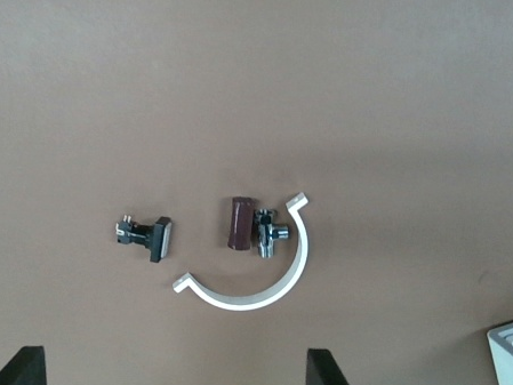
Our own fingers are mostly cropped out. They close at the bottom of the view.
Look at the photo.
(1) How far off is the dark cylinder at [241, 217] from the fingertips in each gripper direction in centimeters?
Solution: right: 5.5, then up: 1.7, then forward: 36.4
